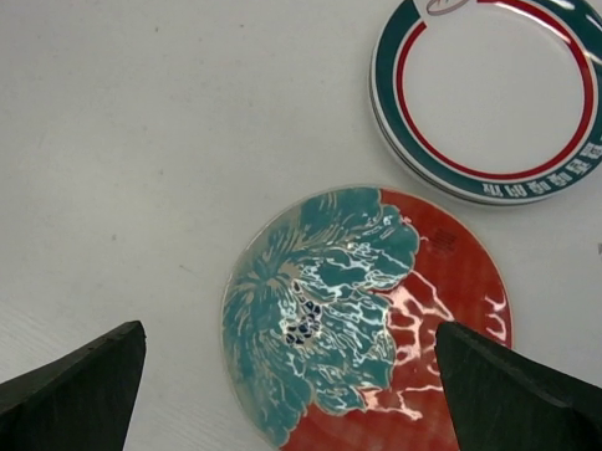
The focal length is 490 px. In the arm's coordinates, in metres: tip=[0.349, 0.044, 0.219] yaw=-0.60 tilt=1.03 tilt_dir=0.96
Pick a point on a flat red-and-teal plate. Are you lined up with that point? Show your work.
Flat red-and-teal plate: at (370, 331)
Spot straight below the gripper: (284, 346)
Offset right in the image ≈ 0.064 m
Offset up in the image ≈ 0.011 m
Image right, in the arm's axes = (cos(yaw), sin(yaw)) = (cos(-0.60), sin(-0.60)) = (0.825, -0.565)
Image up, in the arm's axes = (-sin(yaw), cos(yaw)) = (0.565, 0.825)
Move = offset right × image right + offset up × image up = 0.064 × (0.825, -0.565) + 0.011 × (0.565, 0.825) = (0.059, -0.027) m
Target = tip + move = (0.349, 0.044) + (0.059, -0.027) = (0.408, 0.017) m
Length of the move = √(0.059² + (-0.027)²) = 0.065 m
Lined up (within 0.02 m)? 0.065 ≥ 0.02, so no
